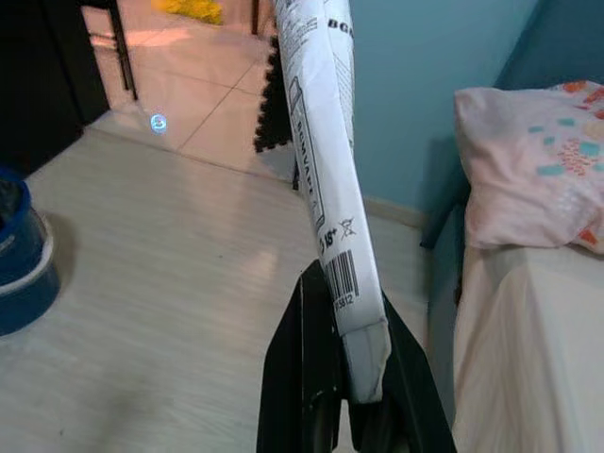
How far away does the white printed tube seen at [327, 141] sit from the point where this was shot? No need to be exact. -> 3in
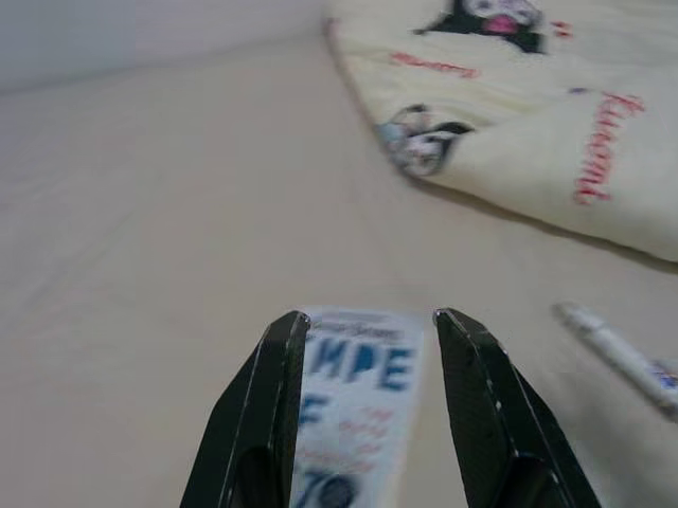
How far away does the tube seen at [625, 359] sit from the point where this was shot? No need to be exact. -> 16in
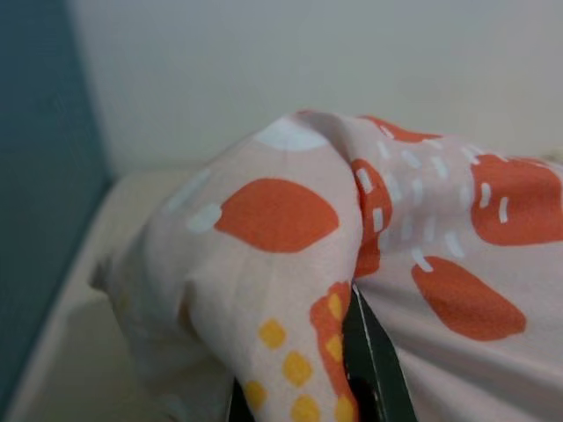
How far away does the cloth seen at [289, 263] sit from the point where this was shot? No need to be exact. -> 3in
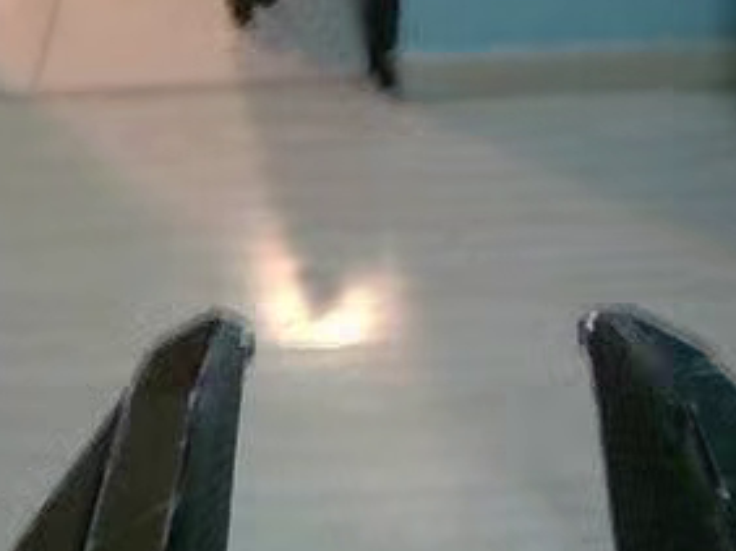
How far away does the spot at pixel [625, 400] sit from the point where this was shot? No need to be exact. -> 4in
